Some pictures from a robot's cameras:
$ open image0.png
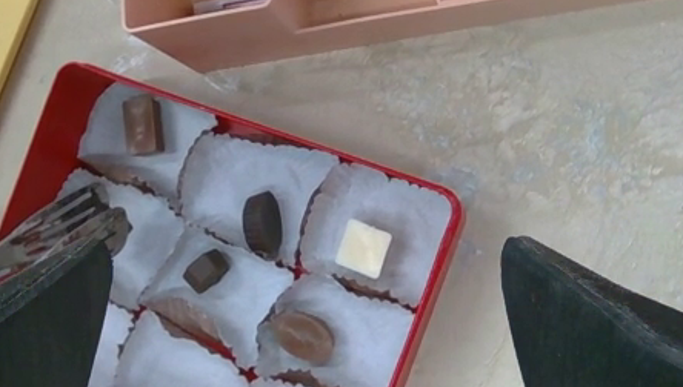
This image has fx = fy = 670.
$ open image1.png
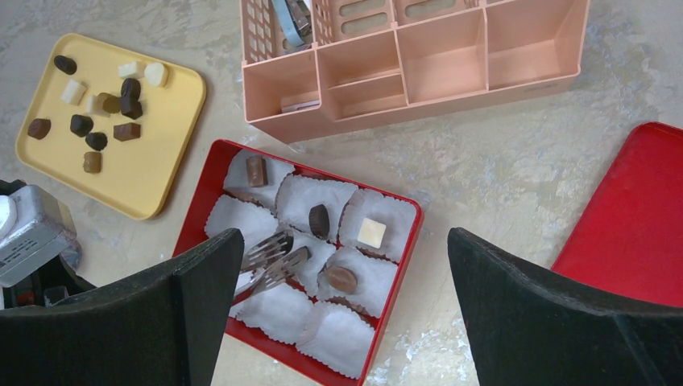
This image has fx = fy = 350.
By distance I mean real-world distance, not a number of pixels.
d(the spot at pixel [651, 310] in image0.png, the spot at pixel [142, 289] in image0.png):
35.8 cm
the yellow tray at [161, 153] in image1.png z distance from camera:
48.8 cm
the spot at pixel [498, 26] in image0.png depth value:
39.3 cm
